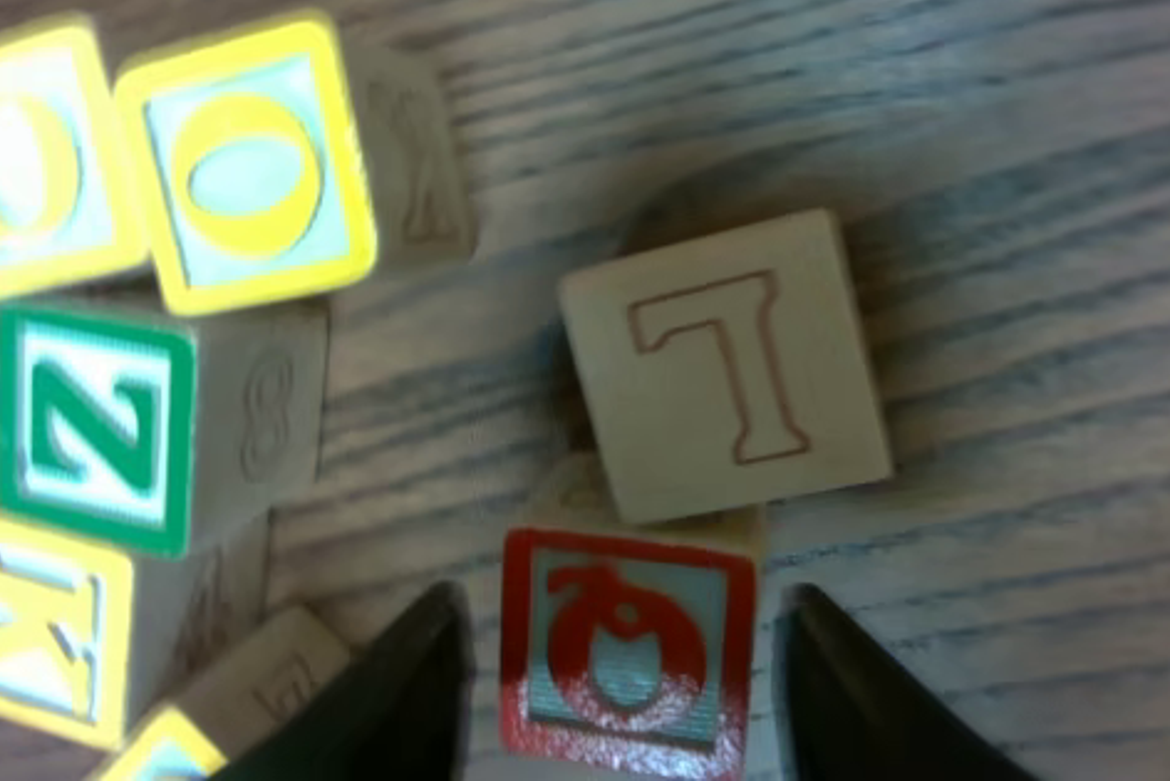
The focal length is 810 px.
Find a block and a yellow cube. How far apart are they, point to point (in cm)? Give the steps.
Block: pixel (712, 321), depth ≈ 8.5 cm
Yellow cube: pixel (234, 100), depth ≈ 9.1 cm
Difference in the image plane ≈ 5.9 cm
Depth difference = 9.1 - 8.5 = 0.6 cm
Distance = √(difference in the image plane² + depth difference²) = √(5.9² + 0.6²) = 5.9 cm
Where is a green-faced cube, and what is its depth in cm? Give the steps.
Position in the image: (157, 407)
Edges: (156, 553), (162, 313)
Size in pixels = √((162 - 156)² + (553 - 313)²) = 240 px
True size ≈ 3.2 cm
Distance from the camera = focal length × true size / size in pixels = 810 × 3.2 / 240 = 10.8 cm
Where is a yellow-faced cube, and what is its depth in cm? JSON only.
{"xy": [8, 95], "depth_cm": 9.8}
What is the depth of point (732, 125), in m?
0.11
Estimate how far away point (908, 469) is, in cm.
11.3
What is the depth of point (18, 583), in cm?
10.8
